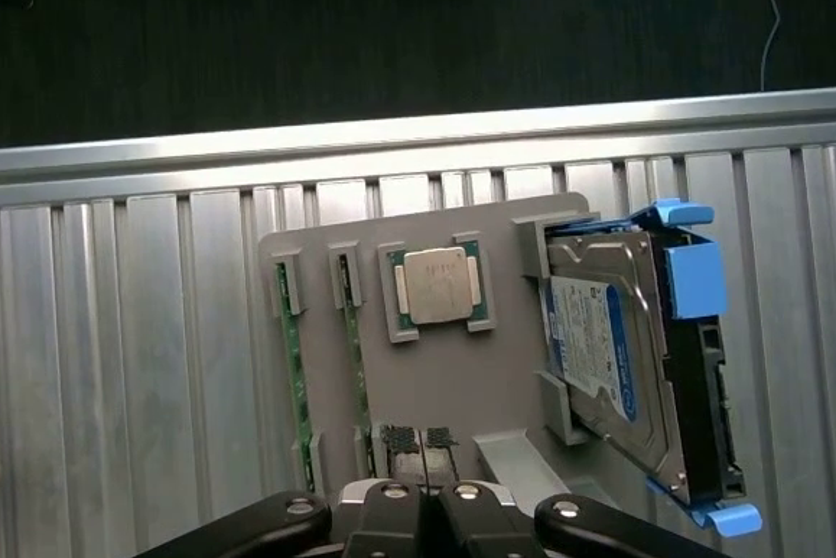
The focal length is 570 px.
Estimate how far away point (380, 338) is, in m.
0.345
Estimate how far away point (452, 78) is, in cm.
122.4
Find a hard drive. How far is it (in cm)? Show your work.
Pixel: (640, 369)
Edges: (617, 232), (656, 482)
Span in pixels = sqrt((656 - 617)**2 + (482 - 232)**2) = 253 px
Actual span ~ 10.0 cm
Depth = focal length * actual span / span in pixels = 570 * 10.0 / 253 = 22.5 cm
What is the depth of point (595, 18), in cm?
124.9
